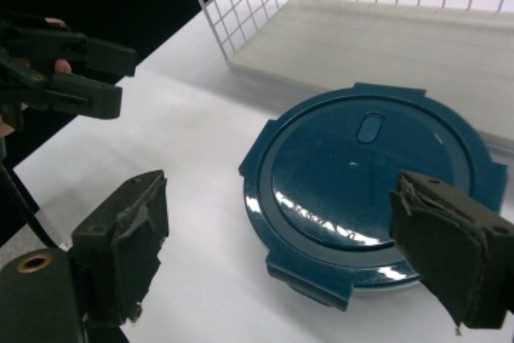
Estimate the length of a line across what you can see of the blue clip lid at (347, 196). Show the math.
True size ≈ 15.1 cm
Edges: (267, 265), (449, 109)
Size in the image = √((449 − 267)² + (265 − 109)²) = 240 px
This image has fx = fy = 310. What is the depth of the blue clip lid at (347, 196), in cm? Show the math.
Depth = focal length × true size ÷ size in the image = 310 × 15.1 ÷ 240 = 19.5 cm
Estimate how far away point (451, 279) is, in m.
0.074
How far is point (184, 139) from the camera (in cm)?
36.6
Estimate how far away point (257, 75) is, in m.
0.381
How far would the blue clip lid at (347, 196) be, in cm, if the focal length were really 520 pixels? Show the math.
Depth = focal length × true size ÷ size in the image = 520 × 15.1 ÷ 240 = 32.7 cm
